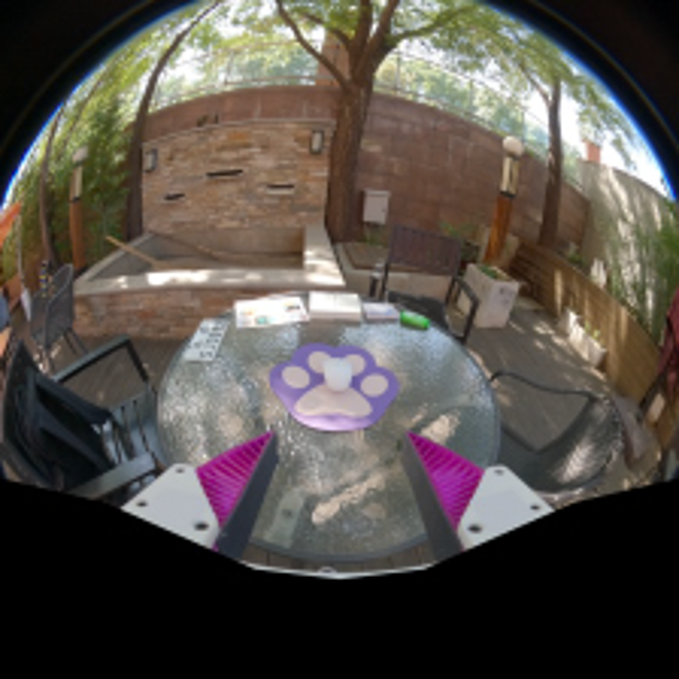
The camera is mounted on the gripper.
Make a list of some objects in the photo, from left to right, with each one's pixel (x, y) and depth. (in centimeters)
1. purple paw-shaped mat: [295, 383], 55.3 cm
2. white cup: [337, 371], 53.7 cm
3. grey electrical box: [374, 201], 311.5 cm
4. green object: [407, 319], 79.8 cm
5. black patio chair: [434, 253], 158.4 cm
6. white box: [495, 304], 226.8 cm
7. lamp post: [513, 147], 175.7 cm

